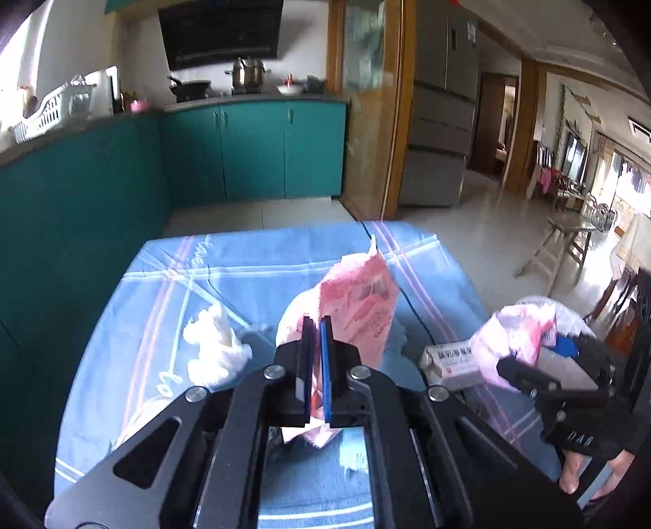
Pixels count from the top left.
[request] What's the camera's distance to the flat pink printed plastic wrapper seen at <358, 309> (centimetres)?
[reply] About 13.8 centimetres.
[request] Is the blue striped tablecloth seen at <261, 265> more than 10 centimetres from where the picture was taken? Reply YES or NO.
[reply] YES.
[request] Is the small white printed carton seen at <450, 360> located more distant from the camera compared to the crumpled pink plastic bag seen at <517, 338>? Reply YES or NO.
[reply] YES.
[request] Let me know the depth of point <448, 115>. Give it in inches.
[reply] About 56.7 inches.
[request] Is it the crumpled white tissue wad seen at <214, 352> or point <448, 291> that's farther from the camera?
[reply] Point <448, 291>.
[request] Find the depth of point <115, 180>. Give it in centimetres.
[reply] About 78.6 centimetres.
